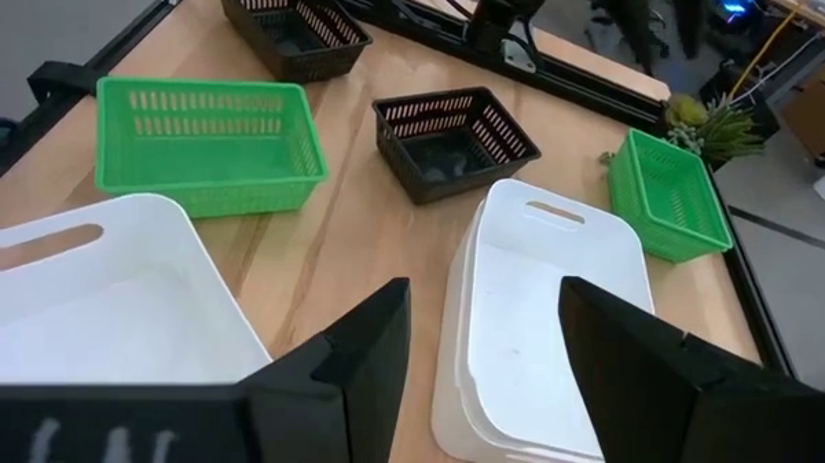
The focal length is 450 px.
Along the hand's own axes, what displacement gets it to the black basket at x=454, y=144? 0.3cm to the right; 4.4cm down; 40.7cm forward
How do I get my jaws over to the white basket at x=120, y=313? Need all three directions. 22.3cm to the left; 10.6cm down; 15.5cm forward
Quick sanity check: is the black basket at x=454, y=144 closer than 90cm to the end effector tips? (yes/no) yes
